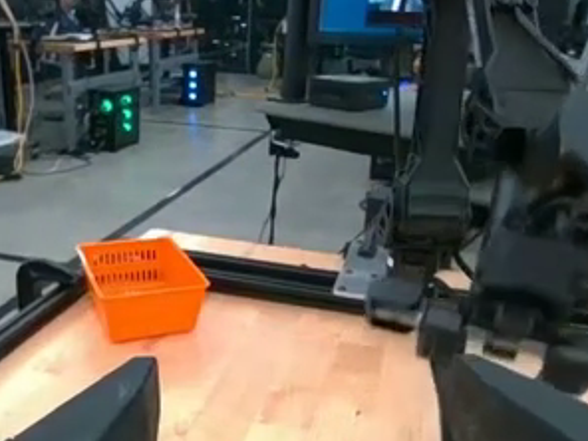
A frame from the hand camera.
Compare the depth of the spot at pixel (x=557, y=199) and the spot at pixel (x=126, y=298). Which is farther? the spot at pixel (x=126, y=298)
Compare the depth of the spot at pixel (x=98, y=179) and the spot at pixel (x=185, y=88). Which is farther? the spot at pixel (x=185, y=88)
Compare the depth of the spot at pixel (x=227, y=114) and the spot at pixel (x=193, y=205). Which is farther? the spot at pixel (x=227, y=114)
